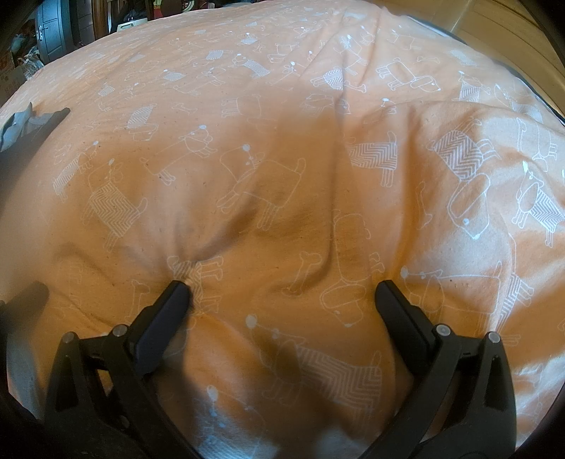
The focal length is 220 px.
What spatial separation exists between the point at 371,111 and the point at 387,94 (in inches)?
1.27

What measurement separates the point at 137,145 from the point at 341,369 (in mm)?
216

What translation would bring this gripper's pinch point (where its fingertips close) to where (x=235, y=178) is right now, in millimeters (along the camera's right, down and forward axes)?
(-30, -69, 13)

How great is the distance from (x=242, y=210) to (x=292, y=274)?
5.0 centimetres

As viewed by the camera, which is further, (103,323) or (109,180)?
(109,180)

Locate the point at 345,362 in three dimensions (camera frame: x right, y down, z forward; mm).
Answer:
(30, 61, 79)

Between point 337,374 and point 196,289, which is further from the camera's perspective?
point 196,289

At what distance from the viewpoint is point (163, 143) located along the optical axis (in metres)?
0.156

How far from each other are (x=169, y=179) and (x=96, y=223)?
0.065 meters

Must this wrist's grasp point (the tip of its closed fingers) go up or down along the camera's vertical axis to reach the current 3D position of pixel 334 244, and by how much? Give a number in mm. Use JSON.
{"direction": "up", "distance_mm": 27}

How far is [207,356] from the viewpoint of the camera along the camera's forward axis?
8.3 cm

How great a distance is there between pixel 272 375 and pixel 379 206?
0.111 meters

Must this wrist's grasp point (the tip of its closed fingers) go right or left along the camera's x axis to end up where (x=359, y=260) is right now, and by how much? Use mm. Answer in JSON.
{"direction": "right", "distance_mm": 43}

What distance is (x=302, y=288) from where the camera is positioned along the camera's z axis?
0.105 metres

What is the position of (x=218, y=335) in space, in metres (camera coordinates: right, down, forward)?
(-0.027, 0.051, 0.089)

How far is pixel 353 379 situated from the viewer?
7.4cm

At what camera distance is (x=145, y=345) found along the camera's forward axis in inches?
2.41

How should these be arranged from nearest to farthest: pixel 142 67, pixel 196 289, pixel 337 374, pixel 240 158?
pixel 337 374
pixel 196 289
pixel 240 158
pixel 142 67

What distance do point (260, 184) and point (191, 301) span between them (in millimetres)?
83

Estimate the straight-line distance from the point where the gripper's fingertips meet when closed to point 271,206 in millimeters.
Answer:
49

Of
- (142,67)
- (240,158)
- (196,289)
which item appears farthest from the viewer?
(142,67)

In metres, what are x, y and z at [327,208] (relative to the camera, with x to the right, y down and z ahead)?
(0.030, -0.010, 0.126)

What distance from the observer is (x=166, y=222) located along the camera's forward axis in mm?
124

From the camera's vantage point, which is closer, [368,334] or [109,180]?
[368,334]

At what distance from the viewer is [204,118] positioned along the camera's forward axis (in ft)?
0.569

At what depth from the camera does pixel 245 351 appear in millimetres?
85

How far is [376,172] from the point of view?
0.134 metres
